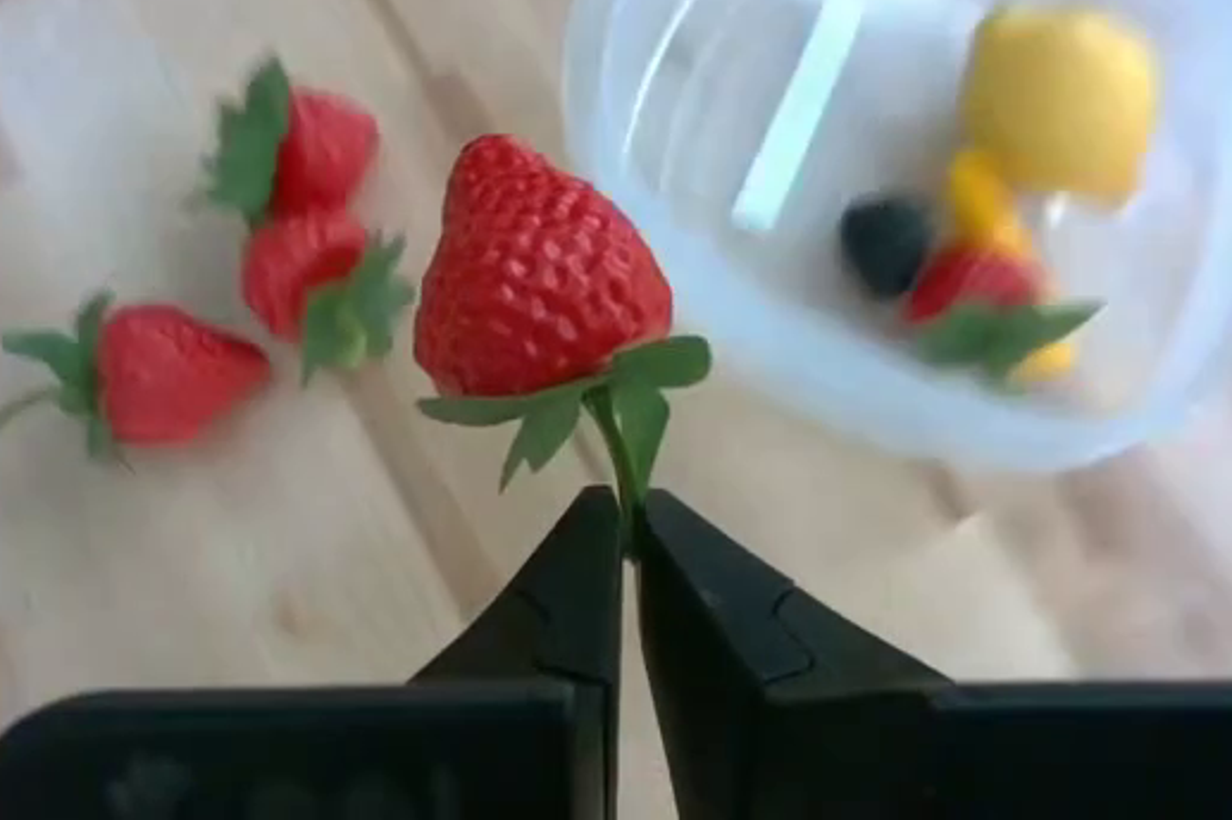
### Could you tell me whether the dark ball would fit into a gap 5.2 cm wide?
yep

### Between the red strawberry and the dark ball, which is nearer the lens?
the red strawberry

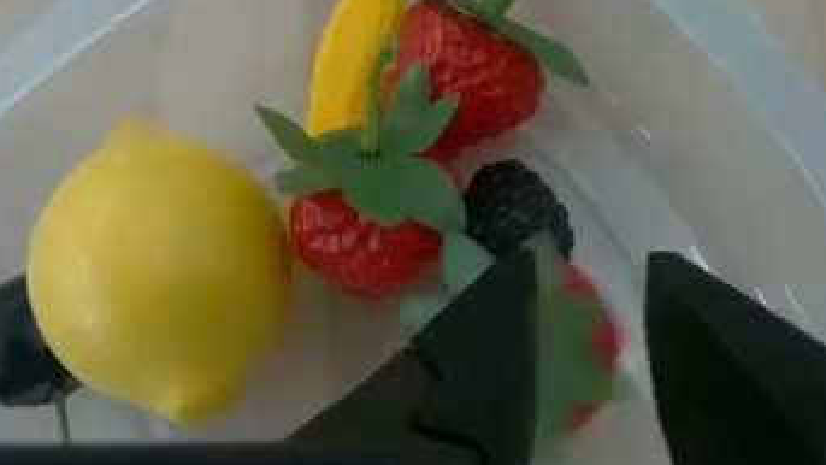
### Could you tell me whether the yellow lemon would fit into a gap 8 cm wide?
yep

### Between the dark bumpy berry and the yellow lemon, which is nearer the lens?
the yellow lemon

